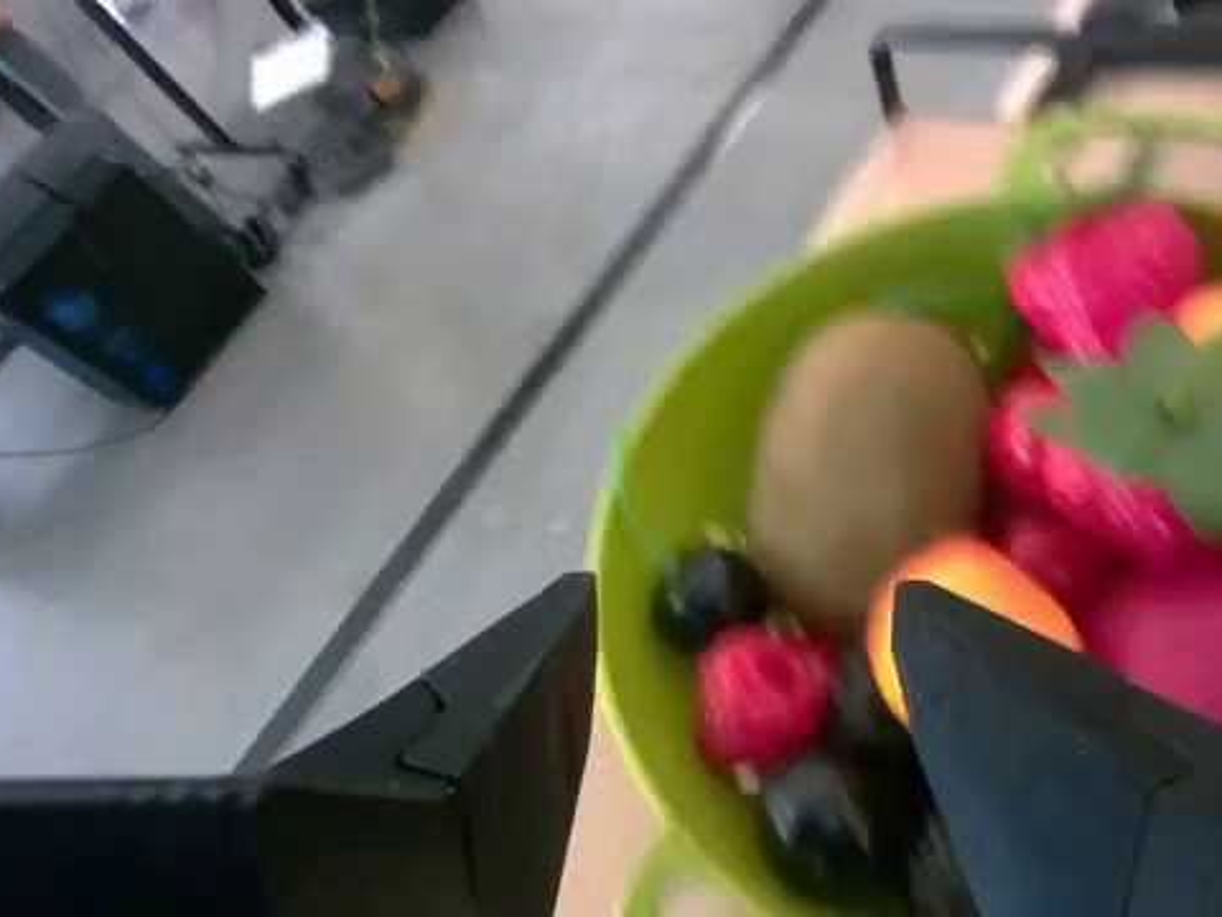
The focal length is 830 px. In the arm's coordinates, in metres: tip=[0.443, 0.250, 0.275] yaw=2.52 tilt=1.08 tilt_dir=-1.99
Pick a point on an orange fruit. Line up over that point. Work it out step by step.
Orange fruit: pixel (961, 561)
Where the gripper would land: (831, 741)
Error right in the picture ≈ 0.028 m
Error up in the picture ≈ 0.016 m
Picture right, in the arm's axes = (cos(yaw), sin(yaw)) = (cos(2.52), sin(2.52)) = (-0.813, 0.582)
Picture up, in the arm's axes = (-sin(yaw), cos(yaw)) = (-0.582, -0.813)
Move = error right * picture right + error up * picture up = 0.028 * (-0.813, 0.582) + 0.016 * (-0.582, -0.813) = (-0.032, 0.003) m
Target = tip + move = (0.443, 0.250) + (-0.032, 0.003) = (0.411, 0.253) m
Distance to move = sqrt((-0.032)^2 + 0.003^2) = 0.032 m
Lined up already (within 0.02 m)? 0.032 >= 0.02, so no
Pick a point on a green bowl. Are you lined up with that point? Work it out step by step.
Green bowl: pixel (945, 250)
Where the gripper would land: (831, 741)
Error right in the picture ≈ 0.042 m
Error up in the picture ≈ 0.093 m
Picture right, in the arm's axes = (cos(yaw), sin(yaw)) = (cos(2.52), sin(2.52)) = (-0.813, 0.582)
Picture up, in the arm's axes = (-sin(yaw), cos(yaw)) = (-0.582, -0.813)
Move = error right * picture right + error up * picture up = 0.042 * (-0.813, 0.582) + 0.093 * (-0.582, -0.813) = (-0.088, -0.051) m
Target = tip + move = (0.443, 0.250) + (-0.088, -0.051) = (0.355, 0.199) m
Distance to move = sqrt((-0.088)^2 + (-0.051)^2) = 0.102 m
Lined up (within 0.02 m)? 0.102 >= 0.02, so no
